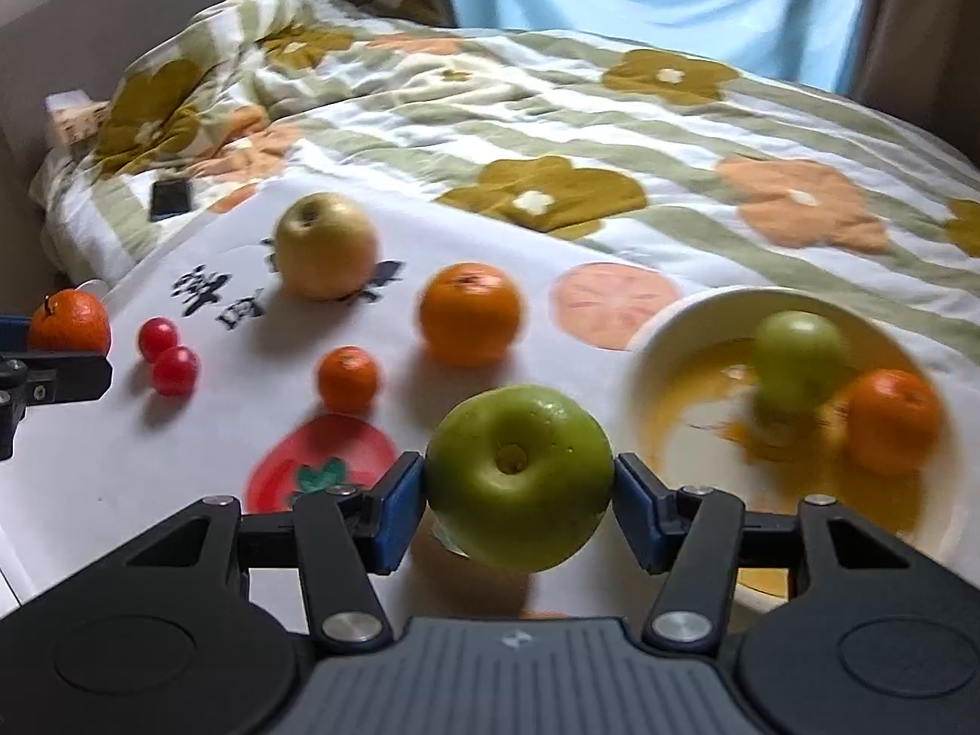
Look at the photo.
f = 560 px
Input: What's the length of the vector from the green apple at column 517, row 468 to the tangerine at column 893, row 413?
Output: 21.3 centimetres.
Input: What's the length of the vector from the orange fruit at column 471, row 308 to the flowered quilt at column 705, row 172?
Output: 63.6 centimetres.
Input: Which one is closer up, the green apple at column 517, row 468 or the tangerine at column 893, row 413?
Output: The green apple.
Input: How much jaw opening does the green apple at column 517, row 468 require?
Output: 4.4 centimetres.
